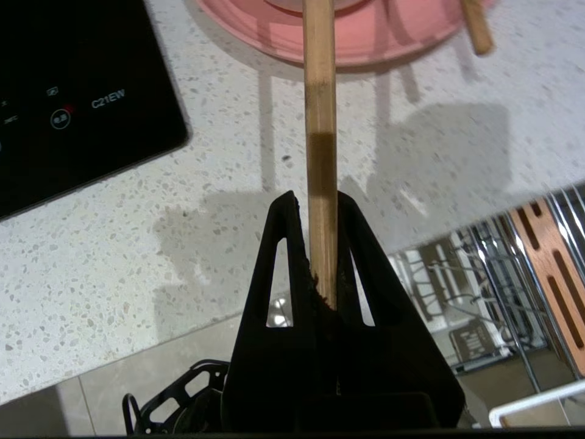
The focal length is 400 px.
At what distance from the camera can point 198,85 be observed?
0.751 ft

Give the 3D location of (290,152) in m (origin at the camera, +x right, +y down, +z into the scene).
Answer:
(-0.001, -0.037, 0.219)

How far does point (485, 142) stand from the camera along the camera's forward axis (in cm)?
20.5

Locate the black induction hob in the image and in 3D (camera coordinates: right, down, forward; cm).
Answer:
(14, 91), at (-16.8, -7.7, 23.3)

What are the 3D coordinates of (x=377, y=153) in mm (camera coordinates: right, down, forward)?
(45, -35, 213)

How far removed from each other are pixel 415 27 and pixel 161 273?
19.4 cm

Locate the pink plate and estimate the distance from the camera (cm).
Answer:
(374, 36), 21.9 cm

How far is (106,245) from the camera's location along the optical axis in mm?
223

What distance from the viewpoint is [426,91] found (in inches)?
8.40

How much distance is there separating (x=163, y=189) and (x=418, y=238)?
14.2 centimetres

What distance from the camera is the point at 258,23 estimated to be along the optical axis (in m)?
0.222

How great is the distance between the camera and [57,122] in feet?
0.746

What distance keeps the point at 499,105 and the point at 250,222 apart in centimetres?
14.3

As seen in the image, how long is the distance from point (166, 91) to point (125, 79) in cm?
2.6

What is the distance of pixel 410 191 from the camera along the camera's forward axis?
0.682ft

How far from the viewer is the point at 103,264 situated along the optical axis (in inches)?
8.73

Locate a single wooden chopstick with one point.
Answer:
[319, 91]
